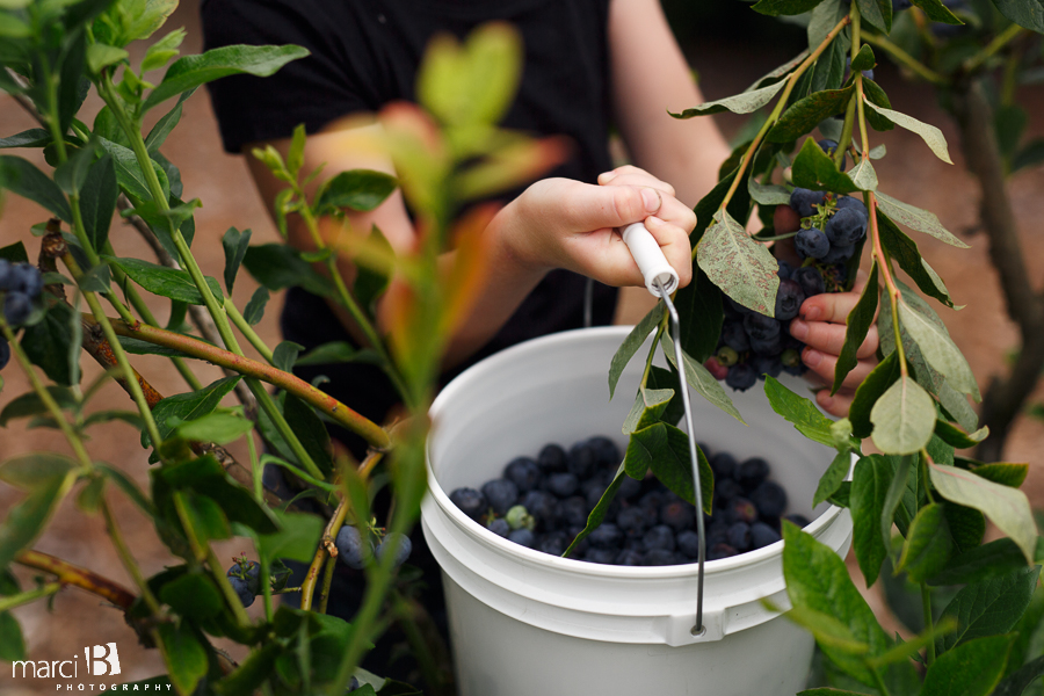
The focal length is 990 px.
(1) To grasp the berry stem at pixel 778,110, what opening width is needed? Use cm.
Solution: 0.4 cm
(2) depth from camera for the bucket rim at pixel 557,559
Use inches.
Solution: 18.3 in
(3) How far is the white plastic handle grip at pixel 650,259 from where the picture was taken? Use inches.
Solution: 17.4 in
